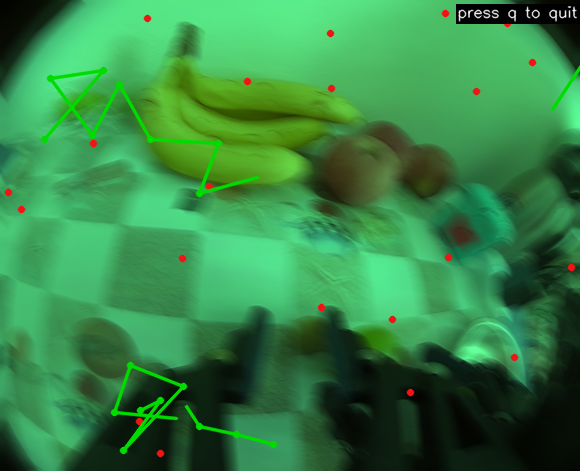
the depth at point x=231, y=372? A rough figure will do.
I'd say 7 cm.

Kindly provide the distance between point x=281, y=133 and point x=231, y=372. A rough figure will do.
Looks like 19 cm.

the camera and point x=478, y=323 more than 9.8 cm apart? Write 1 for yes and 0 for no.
1

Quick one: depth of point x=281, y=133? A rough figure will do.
I'd say 18 cm.

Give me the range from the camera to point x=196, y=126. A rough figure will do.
About 16 cm from the camera.

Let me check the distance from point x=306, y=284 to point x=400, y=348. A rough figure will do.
~10 cm

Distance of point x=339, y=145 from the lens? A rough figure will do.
That's 18 cm.

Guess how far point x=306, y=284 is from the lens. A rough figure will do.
It's about 16 cm away.

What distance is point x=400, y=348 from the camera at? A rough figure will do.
It's about 16 cm away.

